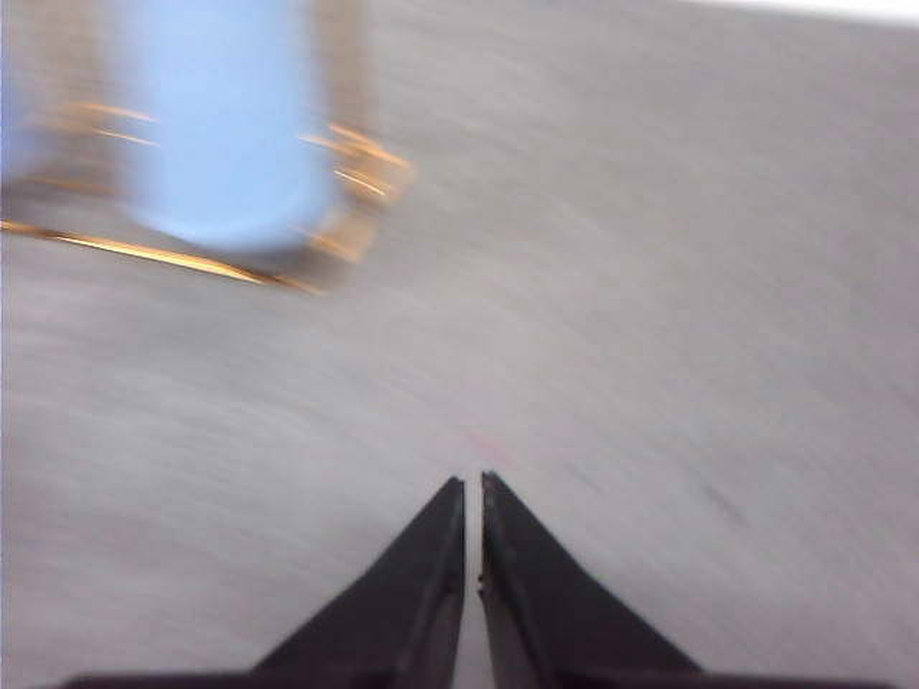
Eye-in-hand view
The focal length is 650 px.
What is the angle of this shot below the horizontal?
47 deg
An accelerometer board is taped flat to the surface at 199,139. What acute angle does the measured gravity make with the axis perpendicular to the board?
80 deg
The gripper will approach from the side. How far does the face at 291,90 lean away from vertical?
5 deg
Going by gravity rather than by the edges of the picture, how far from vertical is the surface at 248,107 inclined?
8 deg
